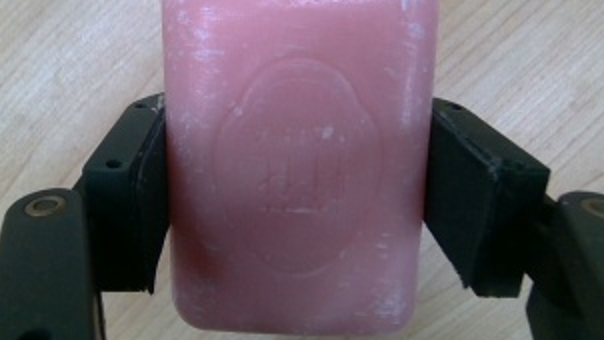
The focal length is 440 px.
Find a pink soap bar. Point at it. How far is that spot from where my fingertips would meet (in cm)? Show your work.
Where the fingertips would meet: pixel (285, 149), depth ≈ 11.4 cm
Pink soap bar: pixel (299, 39), depth ≈ 7.1 cm
Forward = object depth − fingertip depth = 7.1 − 11.4 = -4.3 cm
Right of the fingertips ≈ -0.1 cm
Down from the fingertips ≈ -2.1 cm
Total distance = √(forward² + right² + down²) = √((-4.3)² + (-0.1)² + (-2.1)²) = 4.8 cm
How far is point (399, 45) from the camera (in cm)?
7.2
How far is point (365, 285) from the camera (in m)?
0.08
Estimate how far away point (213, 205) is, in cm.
7.5
